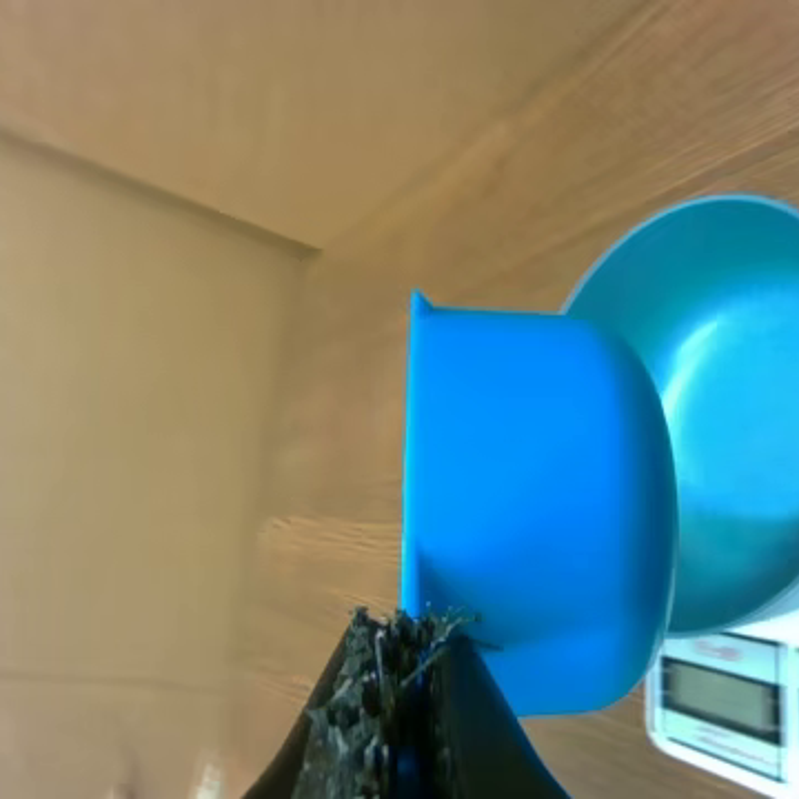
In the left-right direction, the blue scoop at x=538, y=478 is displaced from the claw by 0.6 inches right.
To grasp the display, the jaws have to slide right.
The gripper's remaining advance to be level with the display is 6.4 inches.
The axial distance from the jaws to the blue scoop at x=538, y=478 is 0.7 inches.
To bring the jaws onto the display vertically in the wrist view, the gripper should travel 7.1 inches down.
